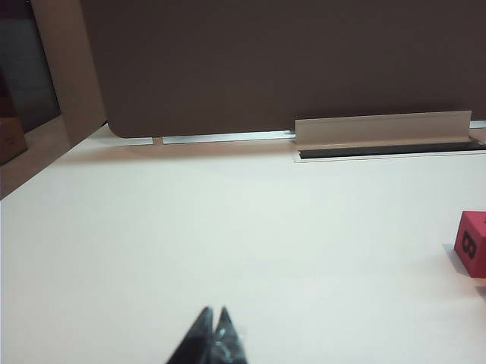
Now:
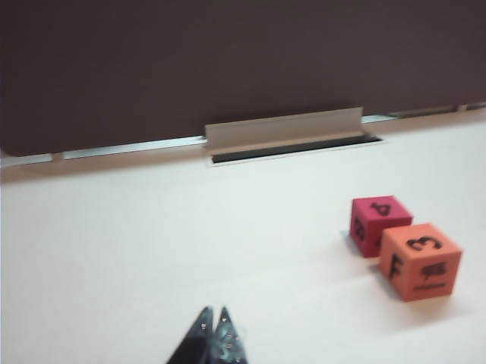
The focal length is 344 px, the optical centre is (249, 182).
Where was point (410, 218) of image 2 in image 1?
out of view
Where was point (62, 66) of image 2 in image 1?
[170, 57]
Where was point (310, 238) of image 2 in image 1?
[407, 248]
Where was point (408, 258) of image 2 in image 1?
out of view
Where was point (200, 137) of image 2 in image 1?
[289, 132]
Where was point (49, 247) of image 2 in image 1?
[149, 222]
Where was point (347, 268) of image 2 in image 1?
[450, 286]
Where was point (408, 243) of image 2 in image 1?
out of view
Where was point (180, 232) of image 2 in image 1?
[267, 223]
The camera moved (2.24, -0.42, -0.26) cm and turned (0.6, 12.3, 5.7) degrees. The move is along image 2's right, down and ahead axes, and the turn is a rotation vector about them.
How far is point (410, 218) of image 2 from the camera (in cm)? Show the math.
In image 1: out of view, so can't triangulate
Depth ≈ 37.3 cm
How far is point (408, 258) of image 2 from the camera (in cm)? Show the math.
In image 1: out of view, so can't triangulate
Depth ≈ 31.1 cm
